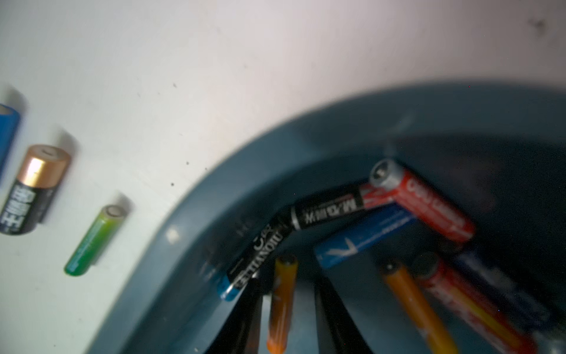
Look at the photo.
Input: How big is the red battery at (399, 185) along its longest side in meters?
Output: About 0.043 m.
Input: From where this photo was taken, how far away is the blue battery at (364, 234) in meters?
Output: About 0.082 m.
